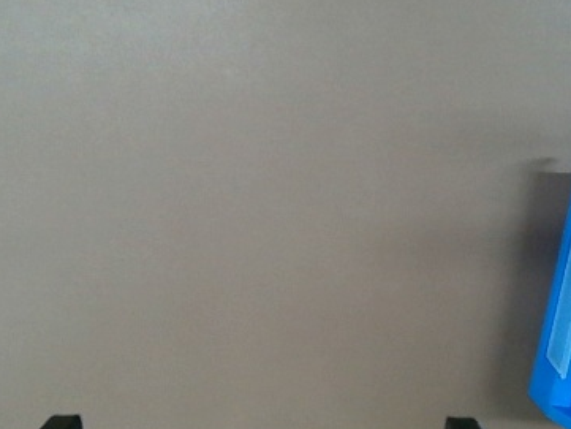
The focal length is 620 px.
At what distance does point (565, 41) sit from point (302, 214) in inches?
11.52

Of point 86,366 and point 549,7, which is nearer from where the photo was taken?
point 549,7

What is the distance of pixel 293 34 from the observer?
0.575 meters

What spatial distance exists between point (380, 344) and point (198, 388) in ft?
0.682

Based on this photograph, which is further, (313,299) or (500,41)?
(313,299)

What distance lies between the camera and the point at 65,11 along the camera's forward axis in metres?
0.591

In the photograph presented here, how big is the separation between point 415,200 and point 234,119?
0.635 ft

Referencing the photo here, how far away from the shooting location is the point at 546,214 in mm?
594

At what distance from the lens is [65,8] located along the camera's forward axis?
0.590 meters

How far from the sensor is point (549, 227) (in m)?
0.596

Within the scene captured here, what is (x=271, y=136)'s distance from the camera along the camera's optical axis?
601 mm

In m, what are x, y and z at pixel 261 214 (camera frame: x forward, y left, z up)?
(0.622, 0.024, 0.000)

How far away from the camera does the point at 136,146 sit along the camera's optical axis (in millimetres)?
617

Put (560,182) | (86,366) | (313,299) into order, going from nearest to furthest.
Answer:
(560,182) → (313,299) → (86,366)

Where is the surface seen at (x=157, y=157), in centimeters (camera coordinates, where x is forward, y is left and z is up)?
(61.8, 12.8, 5.7)

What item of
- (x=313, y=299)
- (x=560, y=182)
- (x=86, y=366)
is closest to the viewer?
(x=560, y=182)

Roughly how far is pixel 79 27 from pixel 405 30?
1.014 ft

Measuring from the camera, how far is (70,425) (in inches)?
5.70

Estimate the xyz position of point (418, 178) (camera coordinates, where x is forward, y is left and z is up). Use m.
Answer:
(0.597, -0.130, 0.035)

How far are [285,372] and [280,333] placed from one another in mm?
47

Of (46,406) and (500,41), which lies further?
(46,406)

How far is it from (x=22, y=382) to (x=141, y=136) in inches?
12.67

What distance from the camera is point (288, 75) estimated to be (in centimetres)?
58.4
